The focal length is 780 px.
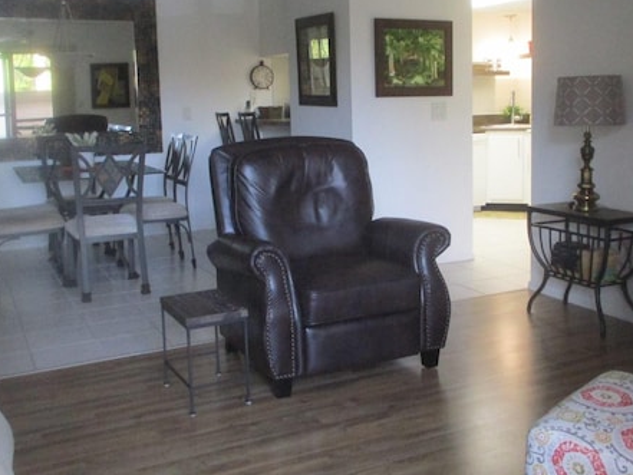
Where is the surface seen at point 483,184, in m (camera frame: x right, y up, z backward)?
(1.81, 0.58, -8.36)

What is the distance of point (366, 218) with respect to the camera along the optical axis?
13.2ft

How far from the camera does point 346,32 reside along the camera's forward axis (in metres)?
5.47

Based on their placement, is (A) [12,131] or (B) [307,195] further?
(A) [12,131]

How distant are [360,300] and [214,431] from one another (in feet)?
2.70

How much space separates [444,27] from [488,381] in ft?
10.1

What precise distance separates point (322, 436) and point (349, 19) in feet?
10.8

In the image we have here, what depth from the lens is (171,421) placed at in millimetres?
3277

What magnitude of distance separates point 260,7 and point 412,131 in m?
2.84

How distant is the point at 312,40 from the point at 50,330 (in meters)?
2.90

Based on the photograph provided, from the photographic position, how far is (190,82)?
303 inches

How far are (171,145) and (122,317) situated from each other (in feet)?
8.56

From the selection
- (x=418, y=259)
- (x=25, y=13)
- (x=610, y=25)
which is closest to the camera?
(x=418, y=259)

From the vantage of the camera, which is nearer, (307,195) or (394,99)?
(307,195)

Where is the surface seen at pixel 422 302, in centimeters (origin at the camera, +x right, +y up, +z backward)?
(49, -30, -361)

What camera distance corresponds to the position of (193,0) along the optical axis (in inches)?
298

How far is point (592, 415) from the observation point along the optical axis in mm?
2092

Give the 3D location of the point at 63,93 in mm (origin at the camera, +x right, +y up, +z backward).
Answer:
(-2339, 1335, -7305)

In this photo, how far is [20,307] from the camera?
16.6ft

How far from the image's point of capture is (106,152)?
5.22 metres

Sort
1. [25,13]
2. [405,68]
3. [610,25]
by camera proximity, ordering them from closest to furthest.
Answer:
[610,25] < [405,68] < [25,13]

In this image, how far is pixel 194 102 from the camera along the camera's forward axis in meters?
7.73

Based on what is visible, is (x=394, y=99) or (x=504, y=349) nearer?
(x=504, y=349)
